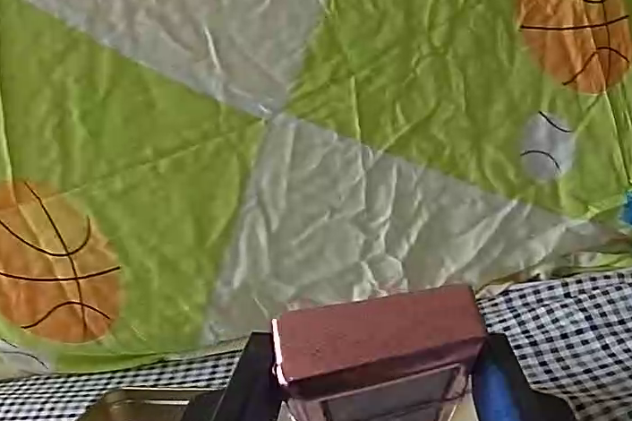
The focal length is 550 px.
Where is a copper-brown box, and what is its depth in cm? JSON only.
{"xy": [370, 373], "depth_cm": 10.4}
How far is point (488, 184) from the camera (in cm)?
51.0
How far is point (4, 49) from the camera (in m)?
0.396
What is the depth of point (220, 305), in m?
0.477
